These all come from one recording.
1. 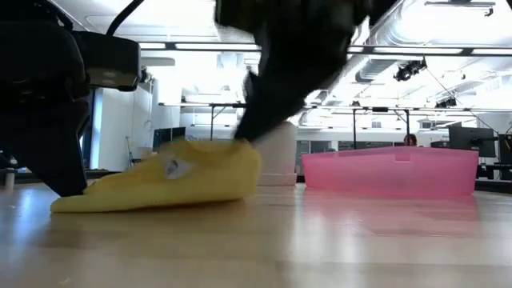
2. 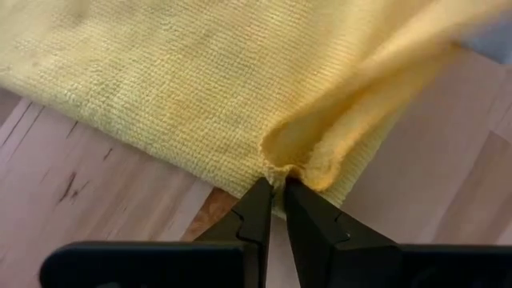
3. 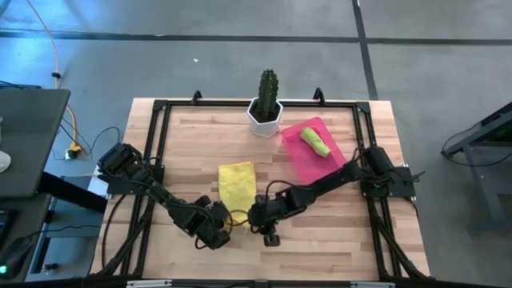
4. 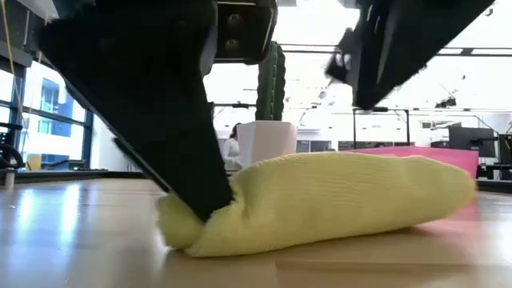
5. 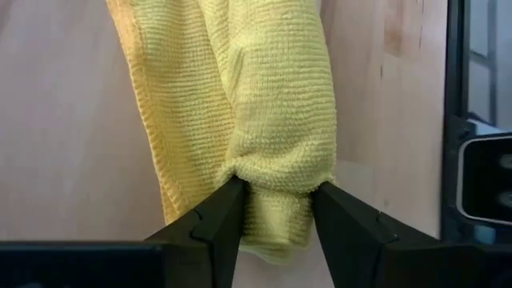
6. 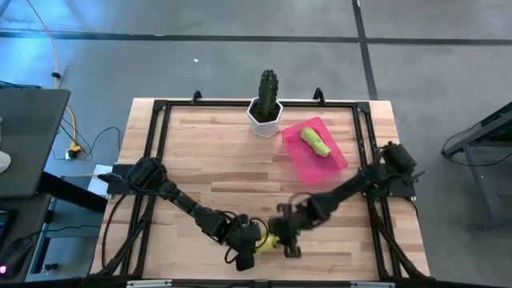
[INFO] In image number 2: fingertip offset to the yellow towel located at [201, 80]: 33 millimeters left, 45 millimeters up and 9 millimeters forward
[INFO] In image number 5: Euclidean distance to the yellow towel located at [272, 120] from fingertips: 33 millimeters
